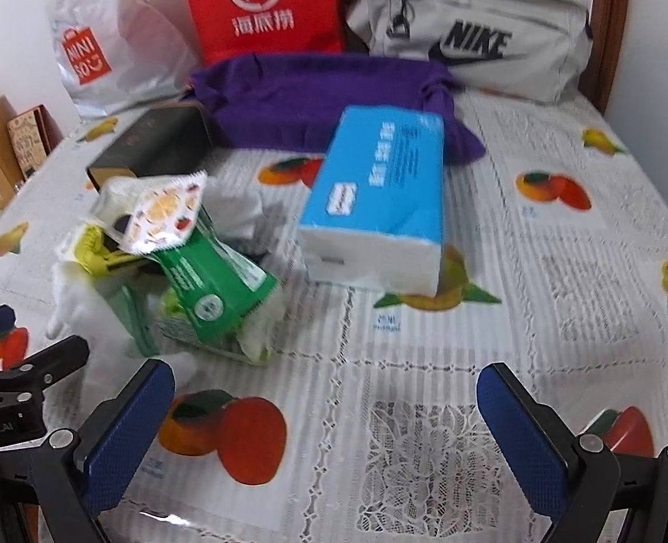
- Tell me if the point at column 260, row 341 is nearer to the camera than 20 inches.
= yes
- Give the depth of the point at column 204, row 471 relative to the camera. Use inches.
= 6.8
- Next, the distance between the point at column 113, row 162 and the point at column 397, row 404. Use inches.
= 12.1
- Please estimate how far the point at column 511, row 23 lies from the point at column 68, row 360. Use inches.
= 22.5
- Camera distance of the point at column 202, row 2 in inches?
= 16.0
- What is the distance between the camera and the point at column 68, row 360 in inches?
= 5.8
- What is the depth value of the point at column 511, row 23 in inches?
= 13.8
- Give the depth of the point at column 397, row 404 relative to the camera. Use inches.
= 7.6
